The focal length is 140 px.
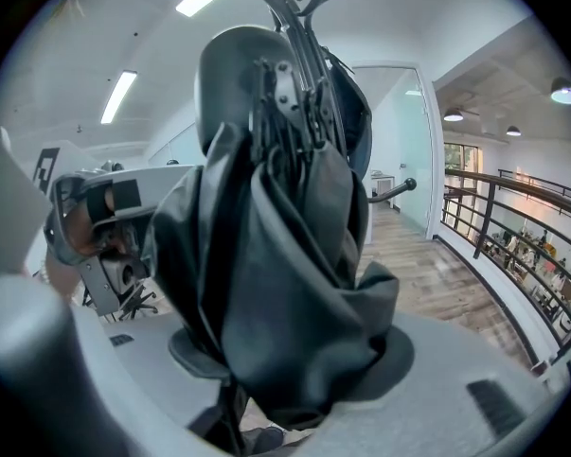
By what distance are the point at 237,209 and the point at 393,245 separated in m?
2.197

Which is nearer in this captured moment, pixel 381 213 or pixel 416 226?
pixel 416 226

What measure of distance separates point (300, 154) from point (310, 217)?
0.034 metres

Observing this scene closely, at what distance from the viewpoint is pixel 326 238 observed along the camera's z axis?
6.7cm

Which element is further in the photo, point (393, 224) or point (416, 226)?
point (393, 224)

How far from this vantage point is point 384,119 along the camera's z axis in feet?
6.478

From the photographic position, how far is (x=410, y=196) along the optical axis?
1913 millimetres

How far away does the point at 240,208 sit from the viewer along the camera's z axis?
61 mm

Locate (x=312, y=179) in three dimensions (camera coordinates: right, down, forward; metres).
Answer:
(0.013, -0.024, 0.067)

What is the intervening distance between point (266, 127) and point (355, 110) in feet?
0.751

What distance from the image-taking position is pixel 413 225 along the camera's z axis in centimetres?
191.4

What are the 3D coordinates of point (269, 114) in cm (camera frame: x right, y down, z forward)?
(-0.9, -6.0, 6.3)

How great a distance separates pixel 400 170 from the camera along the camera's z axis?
2.098m

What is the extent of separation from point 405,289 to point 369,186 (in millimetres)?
1258

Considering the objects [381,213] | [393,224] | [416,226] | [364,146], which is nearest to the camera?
[364,146]

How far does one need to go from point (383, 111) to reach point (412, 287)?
9.886 feet

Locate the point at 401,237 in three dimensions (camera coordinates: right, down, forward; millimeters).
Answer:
(1717, 143, 1747)

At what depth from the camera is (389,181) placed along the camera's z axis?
267.4cm

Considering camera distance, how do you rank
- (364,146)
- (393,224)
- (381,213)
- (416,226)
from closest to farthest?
(364,146)
(416,226)
(393,224)
(381,213)

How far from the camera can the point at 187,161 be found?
2278mm

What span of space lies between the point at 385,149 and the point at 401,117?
0.936 metres

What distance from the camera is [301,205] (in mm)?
68
